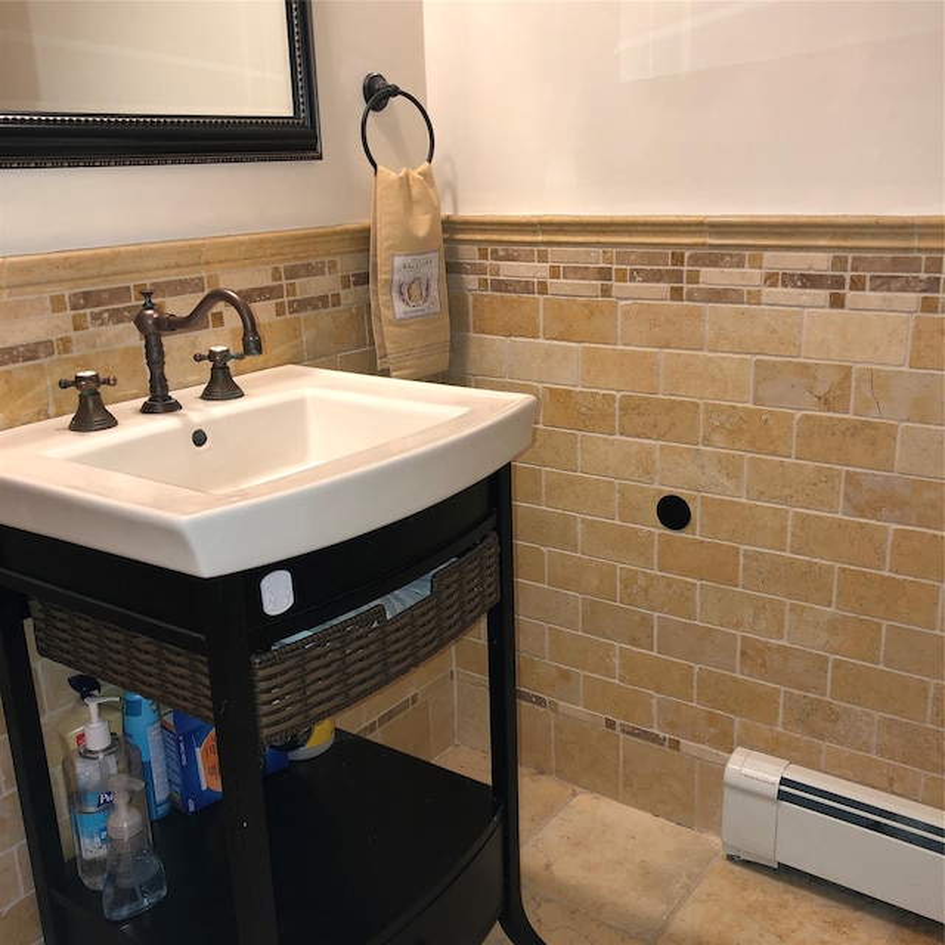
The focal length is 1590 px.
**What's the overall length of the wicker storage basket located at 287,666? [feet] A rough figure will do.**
2 feet

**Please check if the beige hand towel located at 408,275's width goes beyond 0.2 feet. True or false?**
True

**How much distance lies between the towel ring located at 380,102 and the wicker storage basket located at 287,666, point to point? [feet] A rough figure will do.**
4 feet

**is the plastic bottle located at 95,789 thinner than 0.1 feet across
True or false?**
False

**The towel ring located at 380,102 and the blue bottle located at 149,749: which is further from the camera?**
The towel ring

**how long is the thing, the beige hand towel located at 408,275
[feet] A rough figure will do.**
1 foot

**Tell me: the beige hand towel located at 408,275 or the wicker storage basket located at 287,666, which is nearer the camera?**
The wicker storage basket

